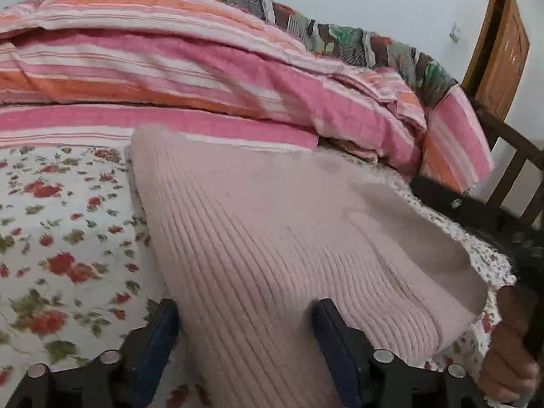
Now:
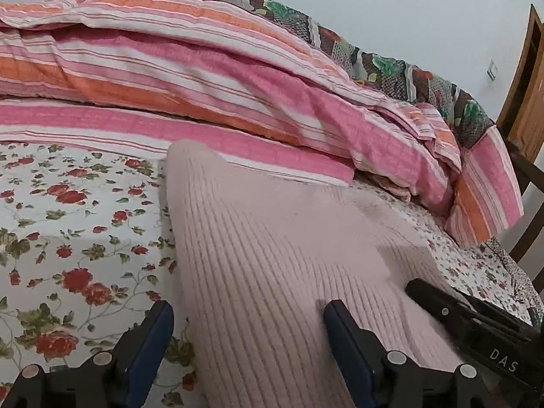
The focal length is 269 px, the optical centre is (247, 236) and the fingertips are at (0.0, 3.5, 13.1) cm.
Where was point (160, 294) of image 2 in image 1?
[138, 266]
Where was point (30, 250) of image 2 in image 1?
[15, 244]
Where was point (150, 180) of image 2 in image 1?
[119, 167]
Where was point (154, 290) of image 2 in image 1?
[132, 262]
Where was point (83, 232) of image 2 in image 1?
[61, 221]
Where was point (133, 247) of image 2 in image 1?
[109, 228]
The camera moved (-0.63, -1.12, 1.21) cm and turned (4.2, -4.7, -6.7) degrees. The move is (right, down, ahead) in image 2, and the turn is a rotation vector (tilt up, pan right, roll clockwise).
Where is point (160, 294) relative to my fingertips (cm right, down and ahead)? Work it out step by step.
In image 1: (138, 266)
Lens distortion: too large to triangulate
Depth by eye ~ 14.9 cm
Right of the camera ~ -5.1 cm
Down from the camera ~ 3.4 cm
Offset = (right, down, depth) - fingertips = (-5.1, 3.4, 14.9) - (0.0, 3.5, 13.1) = (-5.1, -0.1, 1.8) cm
Would the fingertips close on that exact spot? no
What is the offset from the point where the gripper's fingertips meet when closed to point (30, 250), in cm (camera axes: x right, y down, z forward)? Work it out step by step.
In image 1: (15, 244)
Lens distortion: too large to triangulate
Depth by eye ~ 13.1 cm
Right of the camera ~ -13.9 cm
Down from the camera ~ 0.9 cm
Offset = (right, down, depth) - fingertips = (-13.9, 0.9, 13.1) - (0.0, 3.5, 13.1) = (-13.9, -2.6, 0.0) cm
Would the fingertips close on that exact spot? no
